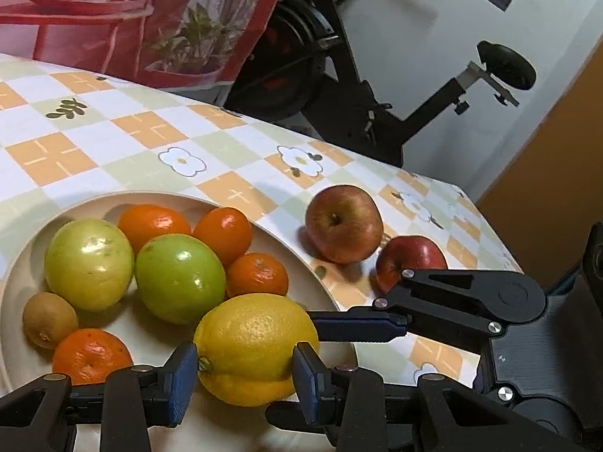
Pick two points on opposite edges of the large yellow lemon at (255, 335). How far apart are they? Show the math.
Actual size ≈ 4.9 cm
Endpoints: (250, 293), (264, 406)
Apparent size = √((264 − 250)² + (406 − 293)²) = 114 px
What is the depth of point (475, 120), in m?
1.232
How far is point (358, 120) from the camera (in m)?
1.239
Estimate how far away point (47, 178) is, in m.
0.252
